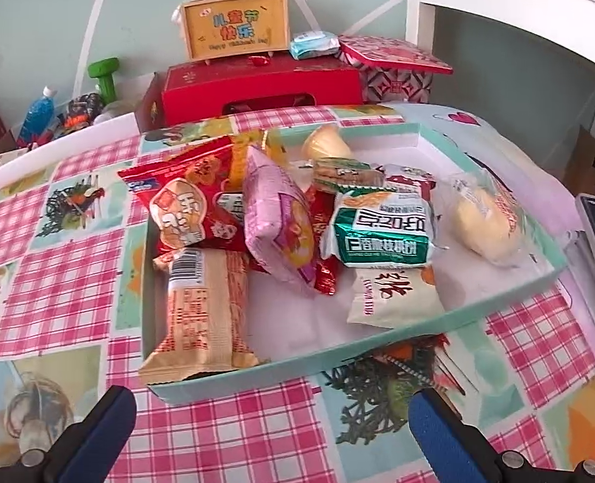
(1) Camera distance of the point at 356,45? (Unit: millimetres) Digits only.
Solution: 561
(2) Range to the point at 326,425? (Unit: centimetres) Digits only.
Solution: 15.2
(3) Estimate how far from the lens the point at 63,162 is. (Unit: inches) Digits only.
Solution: 14.3
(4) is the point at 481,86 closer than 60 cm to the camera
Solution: no
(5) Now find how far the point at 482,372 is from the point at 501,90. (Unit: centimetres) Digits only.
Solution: 106.7
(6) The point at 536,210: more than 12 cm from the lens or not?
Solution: yes
